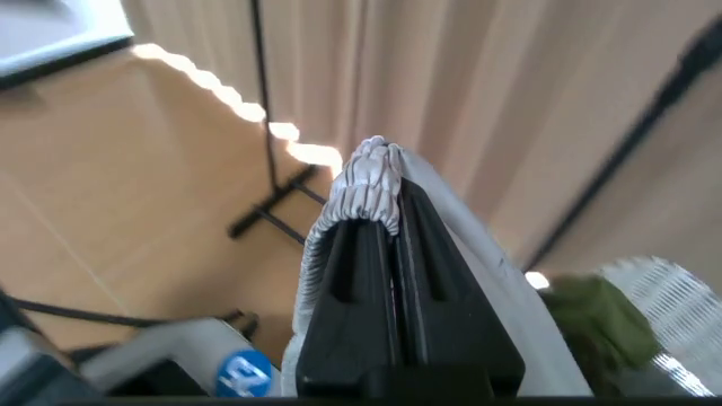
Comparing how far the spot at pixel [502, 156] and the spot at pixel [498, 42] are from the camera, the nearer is the spot at pixel [498, 42].
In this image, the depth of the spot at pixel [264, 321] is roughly 40.1 in.
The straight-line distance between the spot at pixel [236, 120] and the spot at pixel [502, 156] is 41.2 in.
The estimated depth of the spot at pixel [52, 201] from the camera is 47.6 in.
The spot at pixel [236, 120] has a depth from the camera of 58.8 in.
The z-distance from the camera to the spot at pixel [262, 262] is 44.3 in.
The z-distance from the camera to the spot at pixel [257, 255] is 44.8 in.
